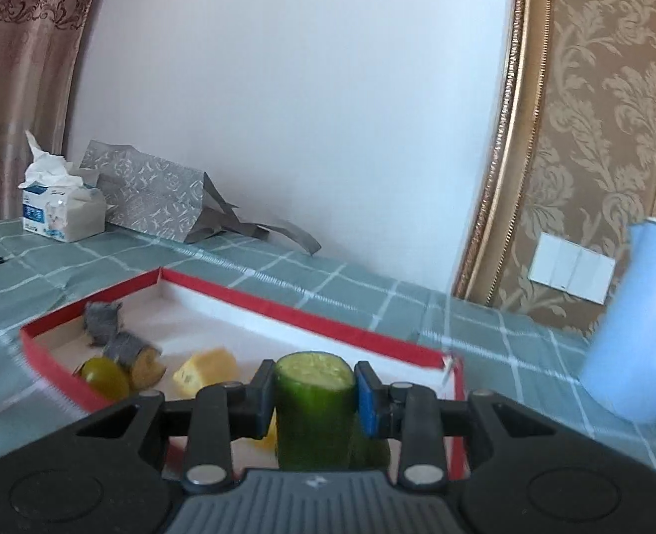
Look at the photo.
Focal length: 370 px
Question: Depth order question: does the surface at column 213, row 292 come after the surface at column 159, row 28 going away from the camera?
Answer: no

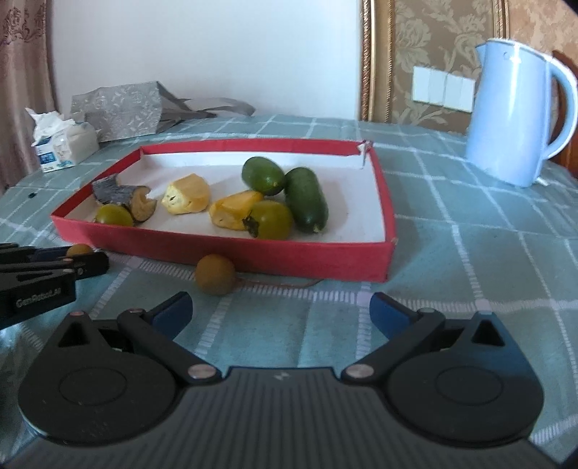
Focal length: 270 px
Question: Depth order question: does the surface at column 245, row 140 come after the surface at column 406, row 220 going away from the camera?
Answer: yes

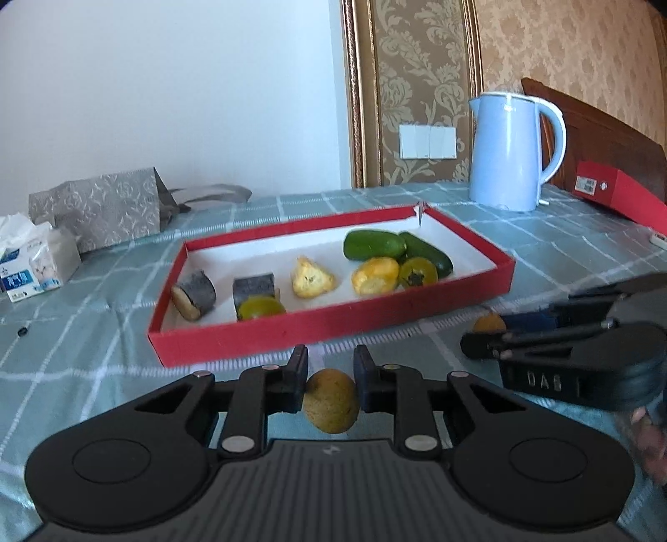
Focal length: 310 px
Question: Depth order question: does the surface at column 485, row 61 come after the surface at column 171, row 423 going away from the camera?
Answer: yes

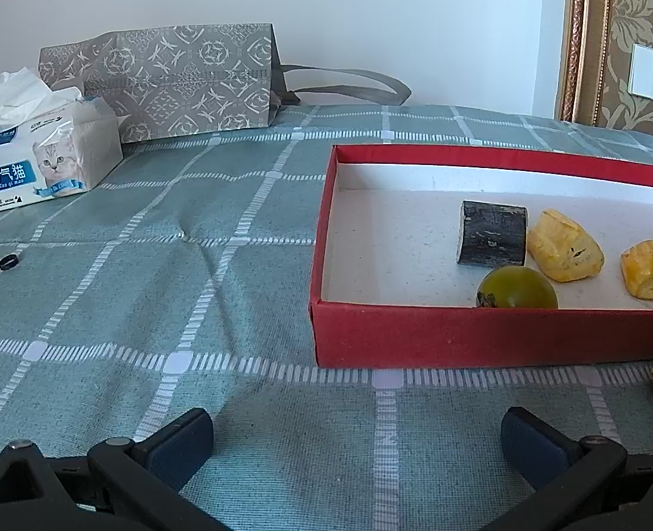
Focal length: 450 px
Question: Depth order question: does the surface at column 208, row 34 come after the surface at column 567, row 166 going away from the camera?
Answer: yes

